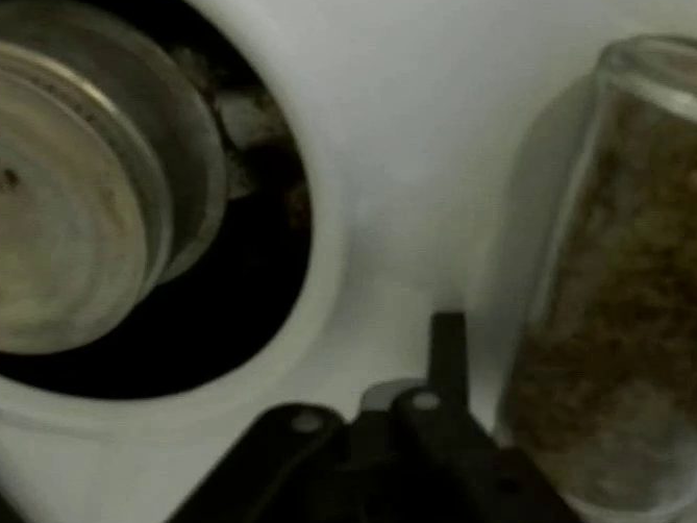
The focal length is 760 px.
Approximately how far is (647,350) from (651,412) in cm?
1.2

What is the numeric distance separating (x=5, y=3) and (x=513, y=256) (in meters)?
0.105

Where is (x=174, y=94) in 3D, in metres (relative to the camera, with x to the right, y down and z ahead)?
(-0.033, -0.033, 0.155)

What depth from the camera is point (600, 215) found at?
0.118m

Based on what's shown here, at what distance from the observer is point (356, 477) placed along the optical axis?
11.5cm

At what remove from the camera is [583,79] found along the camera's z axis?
5.31 inches

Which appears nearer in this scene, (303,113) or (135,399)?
(303,113)

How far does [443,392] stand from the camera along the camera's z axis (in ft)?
0.414

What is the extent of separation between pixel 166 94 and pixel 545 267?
0.080m

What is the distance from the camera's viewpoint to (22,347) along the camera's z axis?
0.160m

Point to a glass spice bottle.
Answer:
[674, 268]

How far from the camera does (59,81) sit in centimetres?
14.0

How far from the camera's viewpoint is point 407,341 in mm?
168

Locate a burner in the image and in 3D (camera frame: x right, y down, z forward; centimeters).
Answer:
[18,183], at (-5.8, -1.4, 14.4)

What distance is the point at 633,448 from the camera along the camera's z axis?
0.128 meters

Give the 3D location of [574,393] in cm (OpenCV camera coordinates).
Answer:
(4.0, 2.3, 13.0)

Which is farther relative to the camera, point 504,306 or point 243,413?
point 243,413

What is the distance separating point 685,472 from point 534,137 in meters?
0.067

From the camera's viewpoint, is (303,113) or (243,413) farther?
(243,413)
